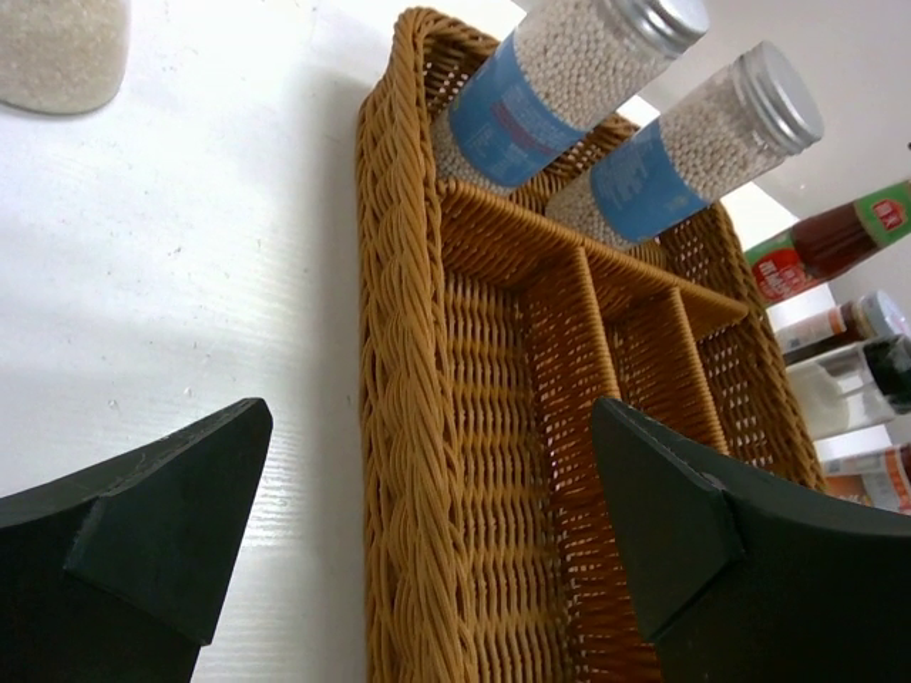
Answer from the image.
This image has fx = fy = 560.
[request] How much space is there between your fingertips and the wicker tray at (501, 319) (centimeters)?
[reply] 16.5 centimeters
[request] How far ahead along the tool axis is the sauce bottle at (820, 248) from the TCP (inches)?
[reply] 9.6 inches
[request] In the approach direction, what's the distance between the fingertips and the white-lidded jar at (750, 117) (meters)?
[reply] 0.177 meters
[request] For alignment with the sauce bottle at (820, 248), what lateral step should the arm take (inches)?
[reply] 11.4 inches to the right
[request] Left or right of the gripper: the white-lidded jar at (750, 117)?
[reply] right
